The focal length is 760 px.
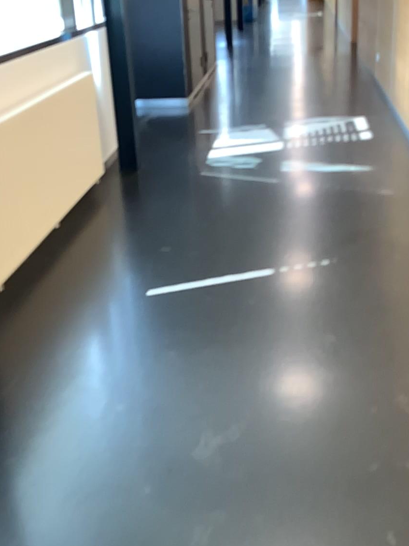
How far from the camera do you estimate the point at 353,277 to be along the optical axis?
12.8 ft

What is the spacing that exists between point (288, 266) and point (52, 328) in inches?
51.1

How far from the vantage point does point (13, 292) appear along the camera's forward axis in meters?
3.95

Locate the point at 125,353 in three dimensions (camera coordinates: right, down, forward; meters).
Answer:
(-0.34, 0.35, 3.28)

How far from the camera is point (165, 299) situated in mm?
3783

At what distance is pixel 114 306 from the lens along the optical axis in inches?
147

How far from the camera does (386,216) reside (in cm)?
473

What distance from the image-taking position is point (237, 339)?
3356 millimetres

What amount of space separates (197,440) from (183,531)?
1.50ft

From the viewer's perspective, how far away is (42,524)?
2304mm

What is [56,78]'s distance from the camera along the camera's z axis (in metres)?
4.92

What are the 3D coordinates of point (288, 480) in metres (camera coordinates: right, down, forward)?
(0.27, 0.66, 2.43)

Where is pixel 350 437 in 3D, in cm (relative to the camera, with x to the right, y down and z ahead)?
(50, 57, 263)

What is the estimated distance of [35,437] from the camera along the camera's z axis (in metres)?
2.73
